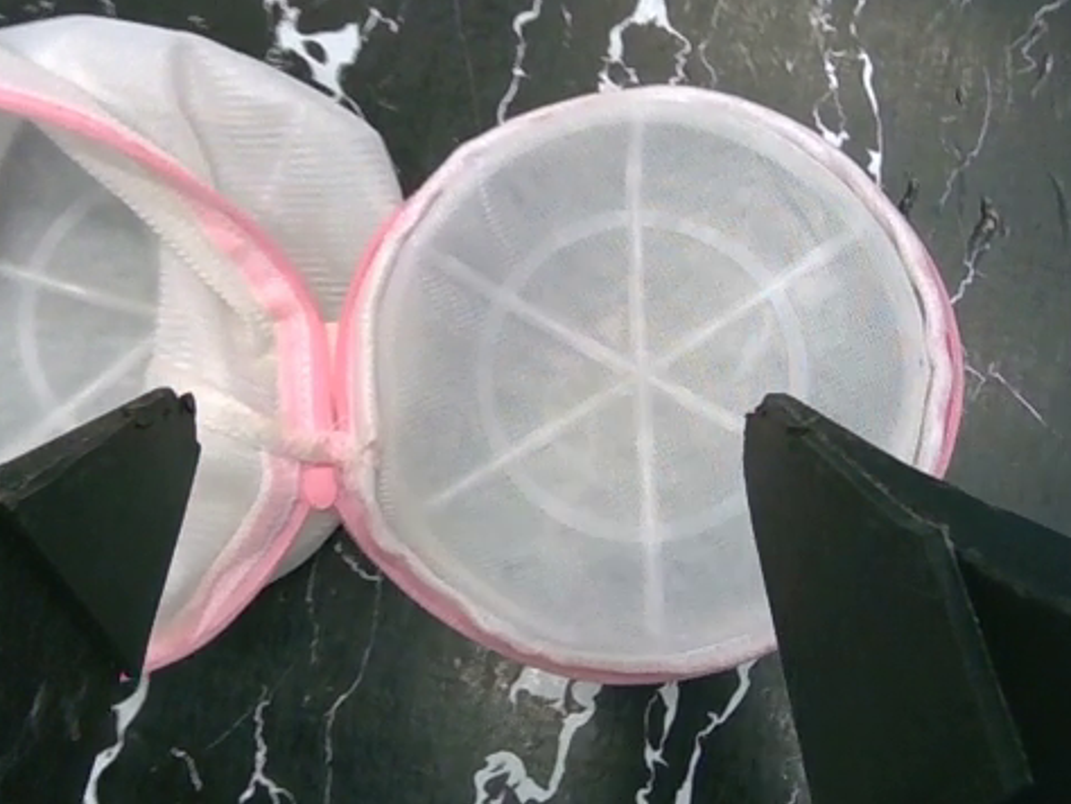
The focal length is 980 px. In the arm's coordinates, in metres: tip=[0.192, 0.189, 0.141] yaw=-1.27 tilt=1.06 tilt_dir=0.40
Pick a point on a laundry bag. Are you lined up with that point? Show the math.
Laundry bag: at (57, 220)
Spot straight below the gripper: (560, 442)
Gap right in the picture ≈ -0.150 m
Gap up in the picture ≈ 0.067 m
Picture right, in the arm's axes = (cos(yaw), sin(yaw)) = (cos(-1.27), sin(-1.27)) = (0.296, -0.955)
Picture up, in the arm's axes = (-sin(yaw), cos(yaw)) = (0.955, 0.296)
Move = gap right · picture right + gap up · picture up = -0.150 · (0.296, -0.955) + 0.067 · (0.955, 0.296) = (0.020, 0.163) m
Goal = tip + move = (0.192, 0.189) + (0.020, 0.163) = (0.212, 0.352) m
Length of the move = √(0.020² + 0.163²) = 0.164 m
Lined up (within 0.02 m)? 0.164 ≥ 0.02, so no
